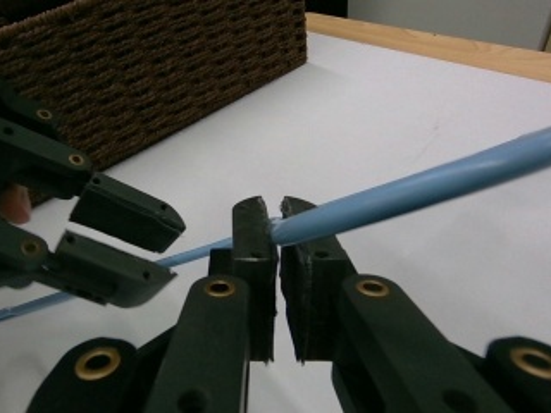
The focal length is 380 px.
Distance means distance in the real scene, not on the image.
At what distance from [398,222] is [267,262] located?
0.17 meters

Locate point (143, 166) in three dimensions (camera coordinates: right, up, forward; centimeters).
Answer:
(-11.0, 3.4, 30.4)

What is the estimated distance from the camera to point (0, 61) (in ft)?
0.74

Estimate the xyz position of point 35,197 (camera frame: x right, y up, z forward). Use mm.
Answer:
(-188, 7, 276)

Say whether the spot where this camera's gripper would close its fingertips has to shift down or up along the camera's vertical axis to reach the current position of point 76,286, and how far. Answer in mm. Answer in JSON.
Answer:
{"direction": "down", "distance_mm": 20}

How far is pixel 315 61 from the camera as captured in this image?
0.40 m

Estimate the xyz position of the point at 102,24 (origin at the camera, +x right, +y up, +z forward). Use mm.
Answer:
(-123, 130, 255)

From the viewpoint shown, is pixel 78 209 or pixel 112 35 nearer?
pixel 78 209

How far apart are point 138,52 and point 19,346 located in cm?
21.8

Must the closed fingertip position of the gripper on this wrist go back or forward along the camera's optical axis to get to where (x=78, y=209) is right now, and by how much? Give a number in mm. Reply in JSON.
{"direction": "forward", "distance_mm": 23}

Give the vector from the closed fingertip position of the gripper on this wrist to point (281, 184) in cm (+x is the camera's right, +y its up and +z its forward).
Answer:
(0.6, 2.1, 15.1)

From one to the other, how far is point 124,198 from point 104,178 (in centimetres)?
1.1

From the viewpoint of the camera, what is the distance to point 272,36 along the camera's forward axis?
354 mm

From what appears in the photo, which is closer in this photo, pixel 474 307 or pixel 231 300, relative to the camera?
pixel 231 300

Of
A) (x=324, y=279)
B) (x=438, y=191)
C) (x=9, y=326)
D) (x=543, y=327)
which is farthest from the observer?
(x=9, y=326)

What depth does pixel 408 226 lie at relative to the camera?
8.69 inches

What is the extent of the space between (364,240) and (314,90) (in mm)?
187

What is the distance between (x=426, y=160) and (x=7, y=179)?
239 millimetres

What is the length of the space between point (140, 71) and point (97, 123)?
0.05m

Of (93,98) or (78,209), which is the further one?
(93,98)

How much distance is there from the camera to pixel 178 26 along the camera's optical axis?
29.1 cm

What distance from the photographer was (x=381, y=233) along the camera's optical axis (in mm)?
220

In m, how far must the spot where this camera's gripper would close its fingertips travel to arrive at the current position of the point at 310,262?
0.04

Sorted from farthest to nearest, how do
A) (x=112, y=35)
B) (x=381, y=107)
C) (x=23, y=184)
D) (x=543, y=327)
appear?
1. (x=381, y=107)
2. (x=112, y=35)
3. (x=543, y=327)
4. (x=23, y=184)

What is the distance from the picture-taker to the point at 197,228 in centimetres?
24.3

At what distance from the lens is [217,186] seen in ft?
0.89

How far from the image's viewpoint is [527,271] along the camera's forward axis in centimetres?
19.1
